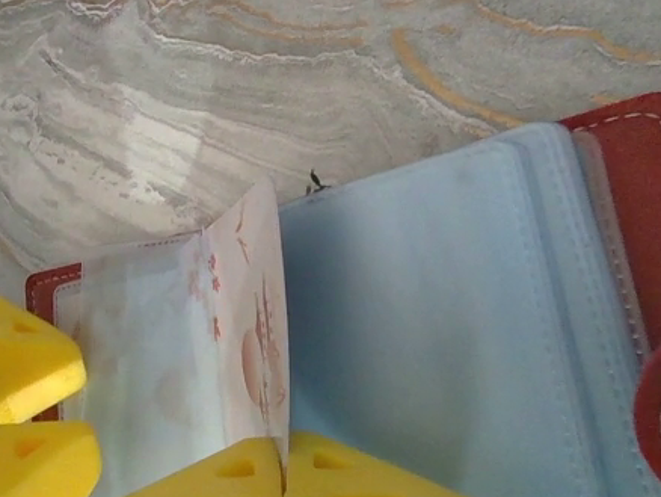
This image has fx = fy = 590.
> From where this photo was taken, how far away is the point at (556, 147)?
Approx. 0.090 meters.
> Going by depth from the camera, is the point at (216, 287) the nearer one relative to the point at (110, 139)? True or false?
True.
> How far into the scene is the point at (453, 286), counting from the camera?
Approx. 0.090 meters.
> Which of these two is further from the camera: the point at (236, 175), the point at (420, 473)?
The point at (236, 175).
> the camera and the point at (196, 27) more than 0.2 meters apart? True or false?
False.
> If I drew a straight line from the point at (216, 287) to the point at (556, 147), how long would it be?
Approx. 0.067 meters.
